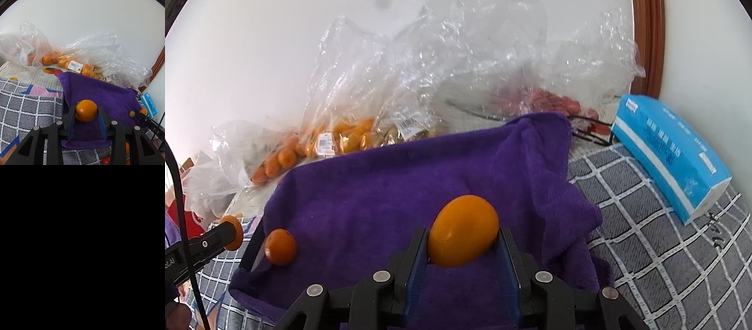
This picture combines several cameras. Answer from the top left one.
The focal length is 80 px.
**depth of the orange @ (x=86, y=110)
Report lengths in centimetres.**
10.3 centimetres

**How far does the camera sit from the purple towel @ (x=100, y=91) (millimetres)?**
282 millimetres

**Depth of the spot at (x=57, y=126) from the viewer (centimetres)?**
6.7 centimetres

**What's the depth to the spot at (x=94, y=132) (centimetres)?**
15.3 centimetres

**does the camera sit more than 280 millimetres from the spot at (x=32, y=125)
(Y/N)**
N

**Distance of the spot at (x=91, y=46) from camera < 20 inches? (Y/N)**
Y

